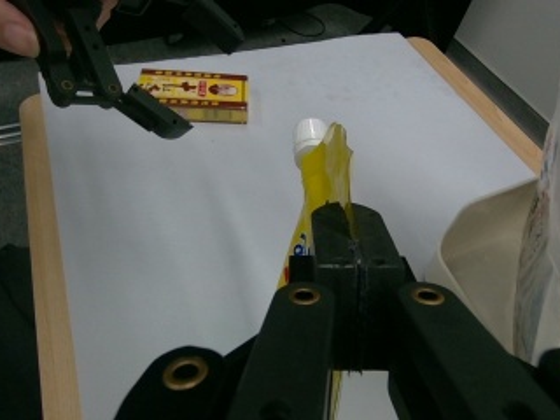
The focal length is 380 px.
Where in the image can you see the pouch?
(321, 175)

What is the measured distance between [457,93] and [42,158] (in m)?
0.511

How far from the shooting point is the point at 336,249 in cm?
8.8

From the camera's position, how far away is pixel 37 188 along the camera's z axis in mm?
380

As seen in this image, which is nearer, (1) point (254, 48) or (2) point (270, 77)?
(2) point (270, 77)

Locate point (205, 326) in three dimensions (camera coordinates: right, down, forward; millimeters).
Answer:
(-58, 92, 303)

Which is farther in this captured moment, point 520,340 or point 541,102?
point 541,102

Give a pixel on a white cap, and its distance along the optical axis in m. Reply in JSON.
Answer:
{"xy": [312, 133], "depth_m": 0.188}

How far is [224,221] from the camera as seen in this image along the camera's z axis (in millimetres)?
361

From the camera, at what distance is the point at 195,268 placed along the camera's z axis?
331mm

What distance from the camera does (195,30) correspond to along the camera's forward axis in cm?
154.1

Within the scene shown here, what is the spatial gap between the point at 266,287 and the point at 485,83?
5.383 ft

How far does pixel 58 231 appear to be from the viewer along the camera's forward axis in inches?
13.69

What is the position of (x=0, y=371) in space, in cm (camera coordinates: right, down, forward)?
(-23.3, 13.6, 33.4)

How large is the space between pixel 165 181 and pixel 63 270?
0.386 ft

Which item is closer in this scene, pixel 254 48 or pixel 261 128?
pixel 261 128

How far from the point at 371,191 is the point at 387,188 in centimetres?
1.9

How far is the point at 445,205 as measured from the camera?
0.391m

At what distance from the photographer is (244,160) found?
408mm
